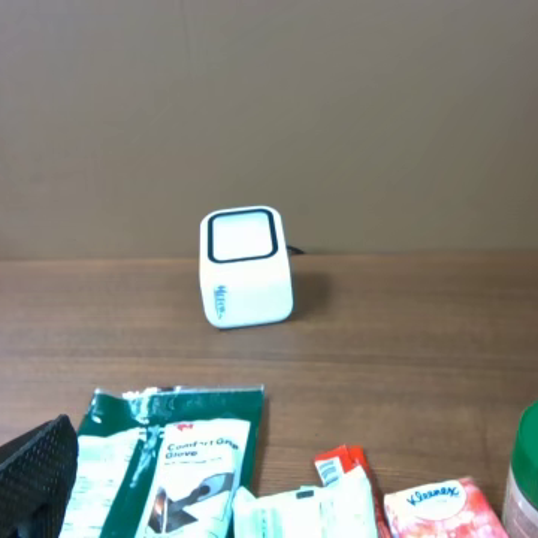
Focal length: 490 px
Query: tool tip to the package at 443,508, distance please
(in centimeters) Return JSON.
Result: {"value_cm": 20.1}
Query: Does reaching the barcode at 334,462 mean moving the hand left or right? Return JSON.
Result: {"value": "right"}
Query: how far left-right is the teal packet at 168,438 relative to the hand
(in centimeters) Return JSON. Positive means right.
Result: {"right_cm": -10.2}
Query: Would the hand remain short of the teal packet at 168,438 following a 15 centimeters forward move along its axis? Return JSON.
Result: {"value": true}
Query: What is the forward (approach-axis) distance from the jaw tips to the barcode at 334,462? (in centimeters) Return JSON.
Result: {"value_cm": 16.7}
